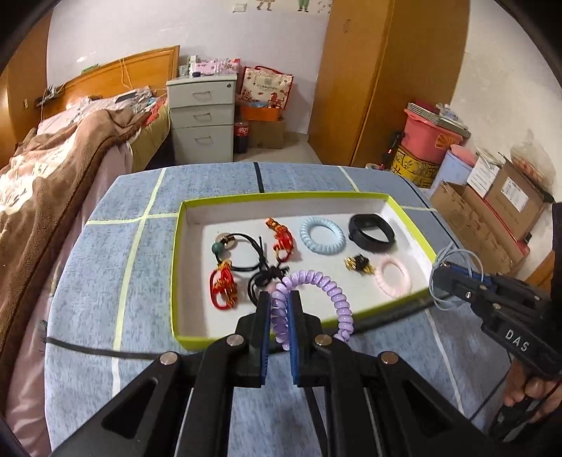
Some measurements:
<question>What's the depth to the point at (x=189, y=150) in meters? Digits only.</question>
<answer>1.173</answer>
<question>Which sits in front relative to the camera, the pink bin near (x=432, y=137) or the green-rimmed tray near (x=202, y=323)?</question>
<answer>green-rimmed tray</answer>
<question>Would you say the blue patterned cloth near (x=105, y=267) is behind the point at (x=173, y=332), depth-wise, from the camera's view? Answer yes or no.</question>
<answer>Yes.</answer>
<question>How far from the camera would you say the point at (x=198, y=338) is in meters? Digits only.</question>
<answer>0.124</answer>
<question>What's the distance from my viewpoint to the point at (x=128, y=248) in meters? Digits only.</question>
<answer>0.199</answer>
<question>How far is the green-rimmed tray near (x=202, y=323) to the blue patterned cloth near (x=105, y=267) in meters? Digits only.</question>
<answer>0.130</answer>
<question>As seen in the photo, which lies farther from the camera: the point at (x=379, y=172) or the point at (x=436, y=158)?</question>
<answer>point at (x=436, y=158)</answer>
